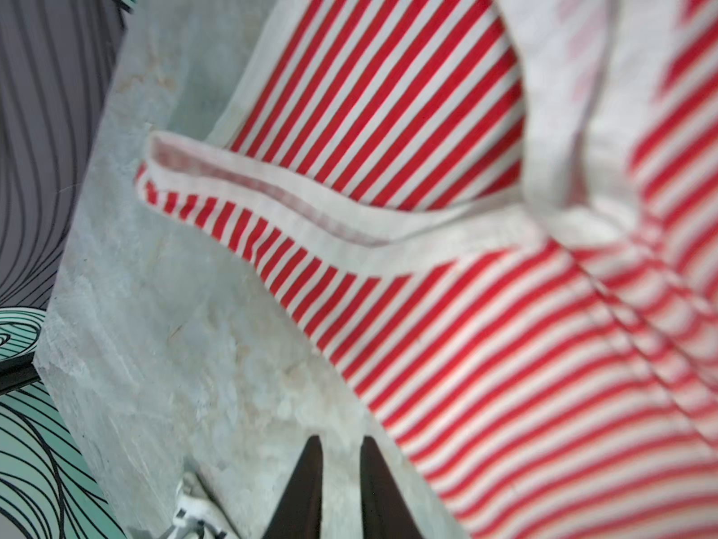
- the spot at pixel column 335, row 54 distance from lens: 4.9 inches
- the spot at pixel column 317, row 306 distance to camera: 6.0 inches
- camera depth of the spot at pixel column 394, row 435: 5.8 inches
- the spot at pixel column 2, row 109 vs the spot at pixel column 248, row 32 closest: the spot at pixel column 248, row 32
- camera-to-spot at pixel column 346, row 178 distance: 5.2 inches
